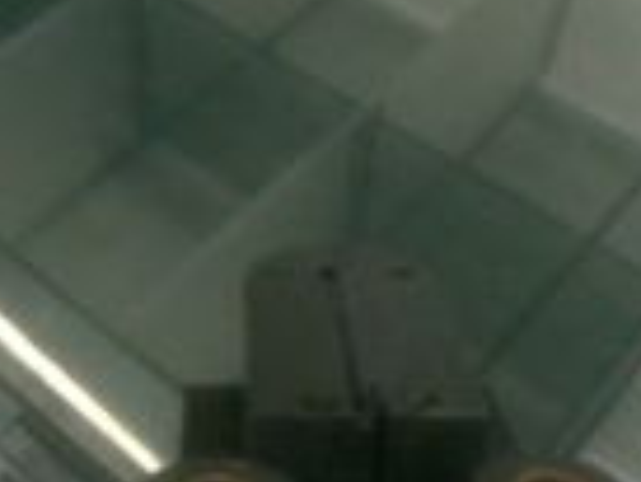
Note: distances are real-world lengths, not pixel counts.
Next, the distance between point (325, 343) and point (95, 53). A rough figure will do. Tell me briefly.
Estimated: 0.10 m.
the depth at point (633, 376)? A rough figure will do. Tell me briefly.
It's 0.12 m away.
Estimate how far from the lens point (549, 49) is. A rough figure will do. Tell me briefly.
0.18 m.
distance camera point (301, 241)
A rough figure will do. Tell me briefly.
Its depth is about 0.13 m.
Estimate the camera's range to point (95, 53). A rough figure will do. Tell me briefly.
It's roughly 0.17 m from the lens.
Distance from camera to point (437, 81) minus distance to point (325, 343): what is it? A rough figure will do. Tell me briefly.
0.07 m farther.
depth from camera for point (629, 283)
A rough figure will do. Tell me briefly.
Point (629, 283) sits about 0.13 m away.
